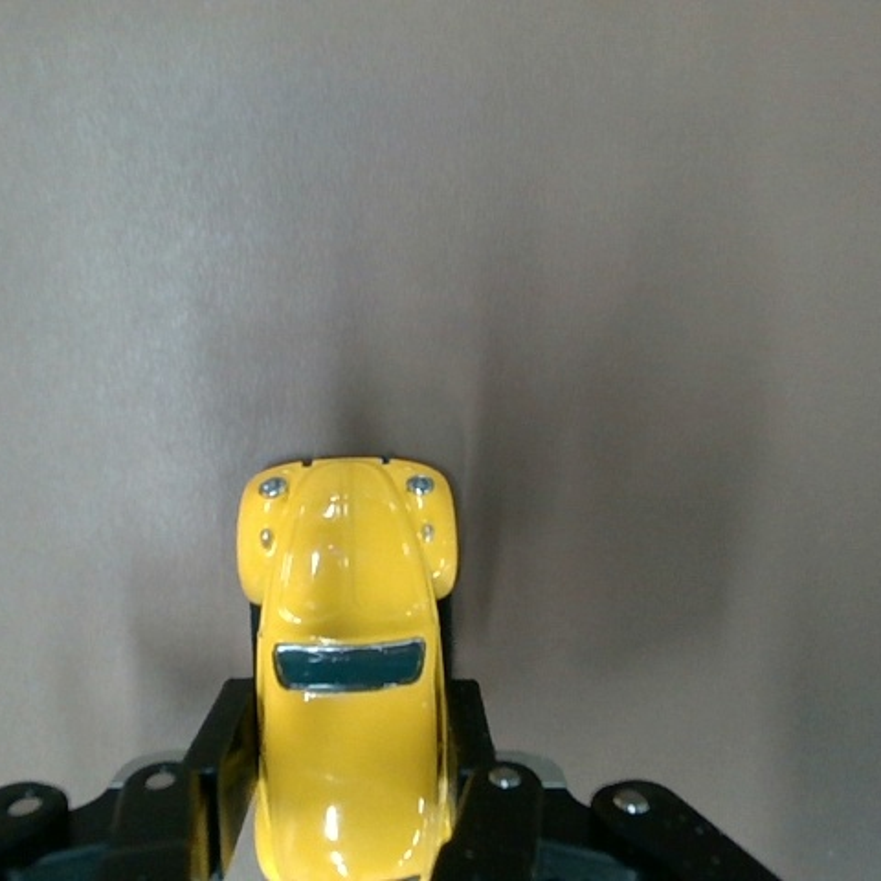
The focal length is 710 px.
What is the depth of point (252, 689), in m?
0.157
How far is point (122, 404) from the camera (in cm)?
16.1
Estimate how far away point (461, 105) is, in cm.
15.9
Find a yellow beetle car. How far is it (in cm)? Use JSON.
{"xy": [345, 540], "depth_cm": 13.9}
